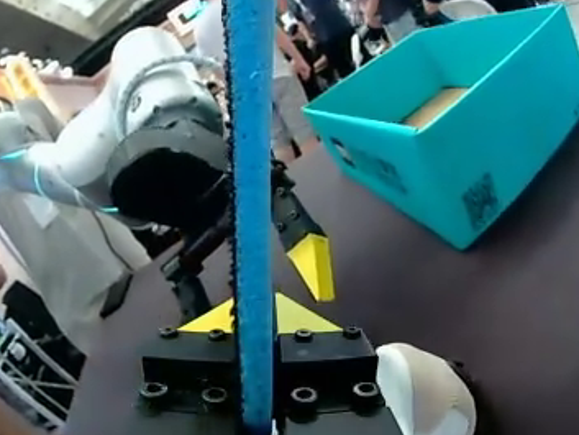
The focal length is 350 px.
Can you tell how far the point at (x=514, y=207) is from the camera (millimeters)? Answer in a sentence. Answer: From the viewpoint of this photo, the point at (x=514, y=207) is 314 millimeters away.
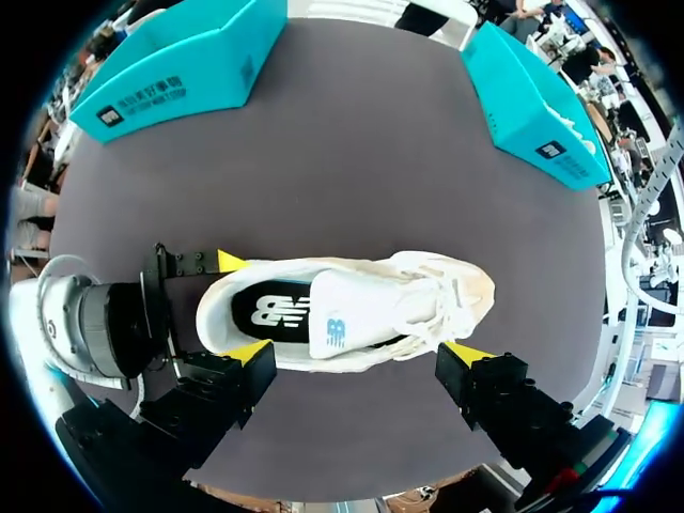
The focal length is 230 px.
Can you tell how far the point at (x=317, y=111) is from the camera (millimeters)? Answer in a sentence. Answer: From the viewpoint of this photo, the point at (x=317, y=111) is 252 millimeters away.
